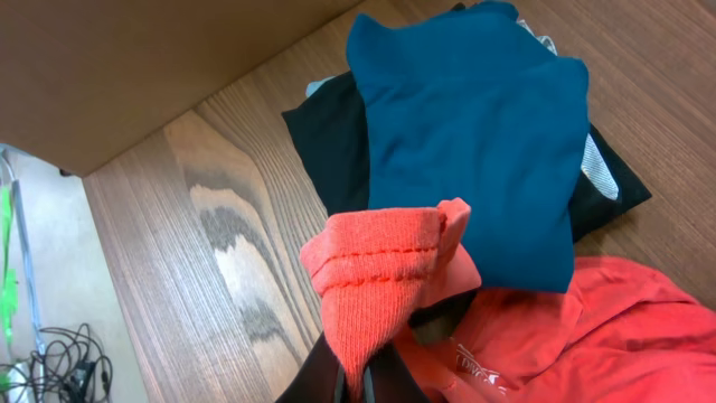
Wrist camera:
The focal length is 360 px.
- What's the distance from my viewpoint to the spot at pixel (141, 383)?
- About 437 millimeters from the camera.
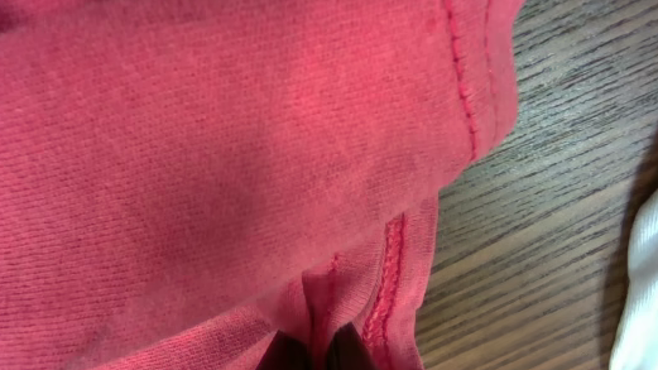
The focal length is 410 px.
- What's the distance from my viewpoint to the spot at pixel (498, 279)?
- About 102 millimeters from the camera.
